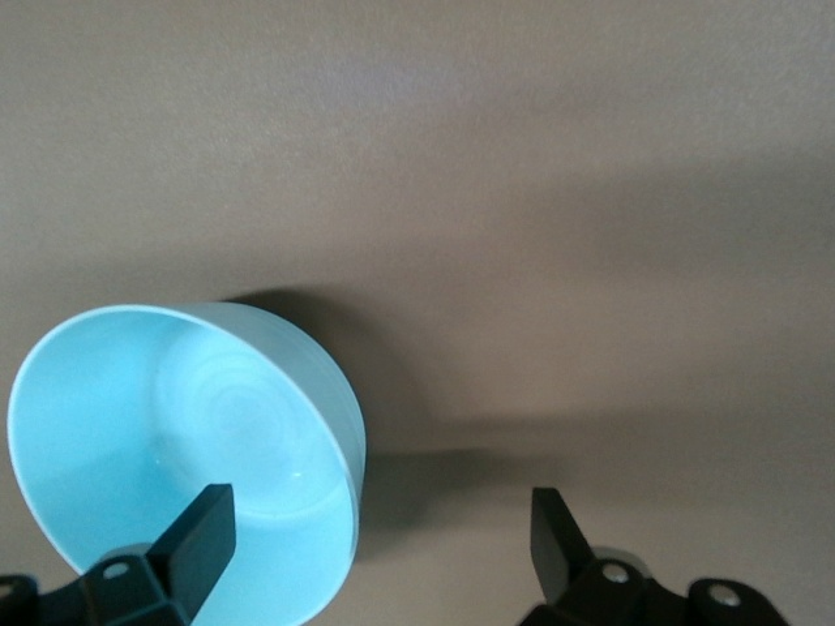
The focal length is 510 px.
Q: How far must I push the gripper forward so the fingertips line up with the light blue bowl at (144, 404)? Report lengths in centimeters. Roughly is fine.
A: 4 centimeters
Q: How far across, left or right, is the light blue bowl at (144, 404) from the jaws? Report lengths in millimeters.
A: 100 millimeters to the left
